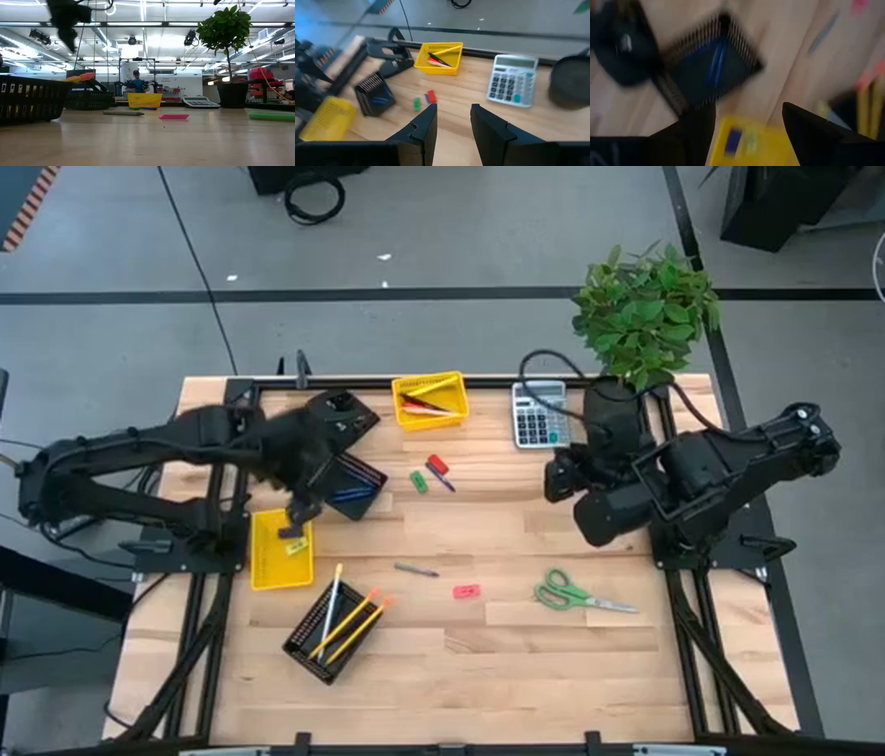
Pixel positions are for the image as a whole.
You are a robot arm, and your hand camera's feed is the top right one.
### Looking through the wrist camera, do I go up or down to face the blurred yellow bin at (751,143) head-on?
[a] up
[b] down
b

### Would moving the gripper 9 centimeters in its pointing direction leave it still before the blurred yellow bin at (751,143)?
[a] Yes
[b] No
a

